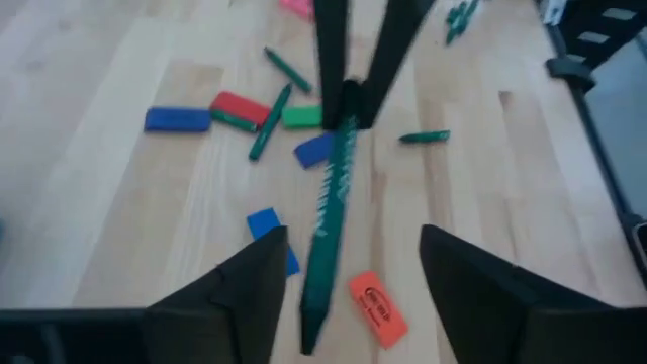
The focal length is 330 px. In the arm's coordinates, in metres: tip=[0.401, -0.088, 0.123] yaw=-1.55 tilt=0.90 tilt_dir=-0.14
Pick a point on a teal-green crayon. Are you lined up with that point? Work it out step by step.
Teal-green crayon: at (281, 100)
Spot straight below the gripper: (306, 309)
Gap right in the image ≈ -0.028 m
Gap up in the image ≈ 0.172 m
Image right, in the arm's axes = (cos(yaw), sin(yaw)) = (cos(-1.55), sin(-1.55)) = (0.021, -1.000)
Image up, in the arm's axes = (-sin(yaw), cos(yaw)) = (1.000, 0.021)
Move = gap right × image right + gap up × image up = -0.028 × (0.021, -1.000) + 0.172 × (1.000, 0.021) = (0.171, 0.032) m
Target = tip + move = (0.401, -0.088) + (0.171, 0.032) = (0.572, -0.056) m
Length of the move = √(0.171² + 0.032²) = 0.174 m
Lined up (within 0.02 m)? 0.174 ≥ 0.02, so no
